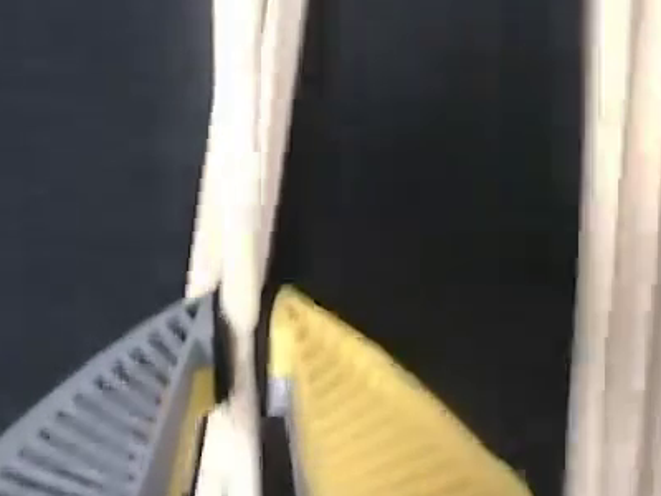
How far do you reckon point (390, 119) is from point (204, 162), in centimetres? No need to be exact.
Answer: roughly 3 centimetres
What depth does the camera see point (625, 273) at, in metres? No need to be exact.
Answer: roughly 0.12 metres
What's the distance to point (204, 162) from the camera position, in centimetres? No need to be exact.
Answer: roughly 12 centimetres
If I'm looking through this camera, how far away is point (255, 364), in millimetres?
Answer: roughly 126 millimetres
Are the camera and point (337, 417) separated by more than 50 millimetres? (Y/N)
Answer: Y
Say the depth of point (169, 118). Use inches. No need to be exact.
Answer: roughly 5 inches
